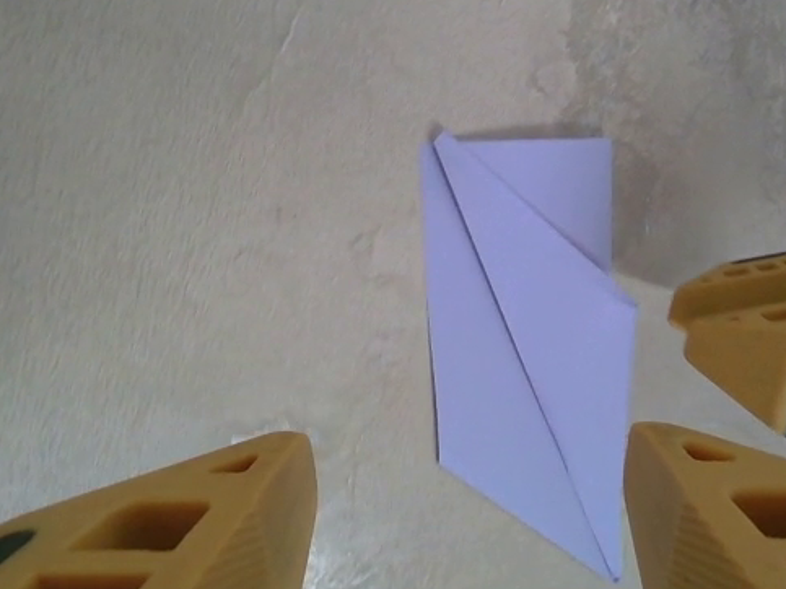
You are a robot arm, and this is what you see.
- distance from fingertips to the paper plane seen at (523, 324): 13.9 cm
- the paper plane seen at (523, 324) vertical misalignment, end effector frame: down by 6.3 cm
